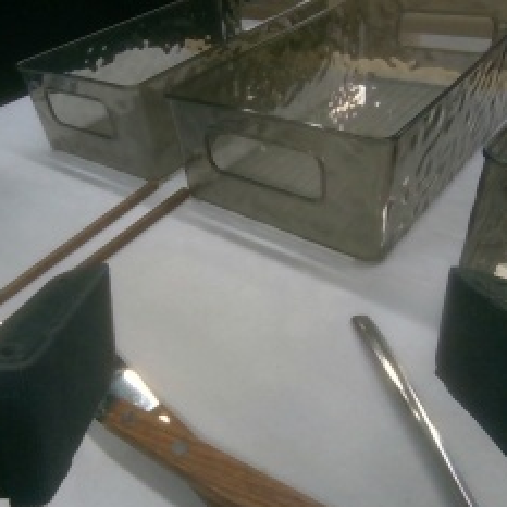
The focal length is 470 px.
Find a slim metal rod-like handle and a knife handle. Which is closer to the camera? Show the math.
Slim metal rod-like handle: pixel (375, 342), depth: about 22.1 cm
Knife handle: pixel (220, 475), depth: about 16.2 cm
Depths: 16.2 < 22.1
Closer to the camera: knife handle
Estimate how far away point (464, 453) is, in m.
0.18
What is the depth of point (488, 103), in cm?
31.3
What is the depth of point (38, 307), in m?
0.08
